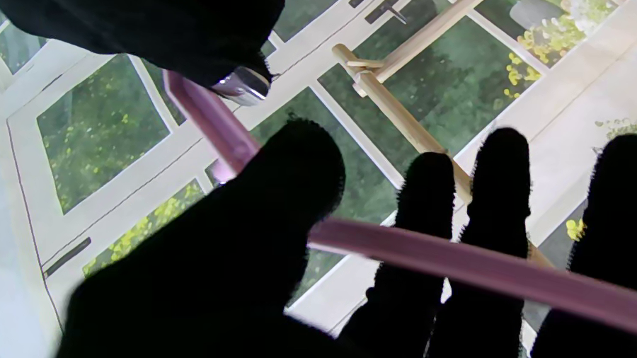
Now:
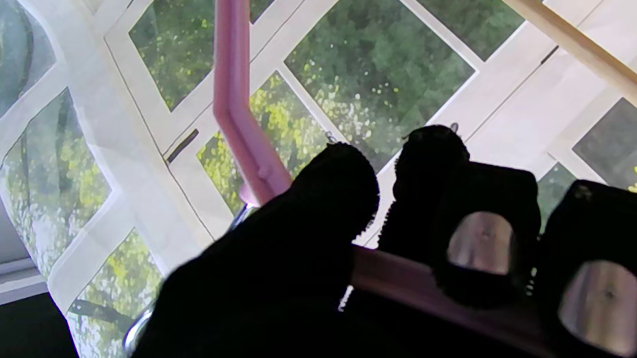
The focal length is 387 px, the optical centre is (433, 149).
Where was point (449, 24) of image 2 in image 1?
[384, 149]
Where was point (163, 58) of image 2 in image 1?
[70, 151]
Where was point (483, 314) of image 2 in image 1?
moved
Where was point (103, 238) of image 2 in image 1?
out of view
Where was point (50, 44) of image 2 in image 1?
out of view
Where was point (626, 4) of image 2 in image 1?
[552, 146]
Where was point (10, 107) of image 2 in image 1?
out of view
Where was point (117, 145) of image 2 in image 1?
out of view
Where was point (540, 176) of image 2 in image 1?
hidden
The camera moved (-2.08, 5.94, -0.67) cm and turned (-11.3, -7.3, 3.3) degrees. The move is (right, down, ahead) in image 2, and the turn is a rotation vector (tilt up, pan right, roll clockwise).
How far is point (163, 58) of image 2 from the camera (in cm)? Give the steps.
In image 1: (70, 151)
Lens distortion: too large to triangulate
Depth ≈ 59.5 cm
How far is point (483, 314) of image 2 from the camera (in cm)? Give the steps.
In image 1: it moved, so can't triangulate
Depth ≈ 6.8 cm
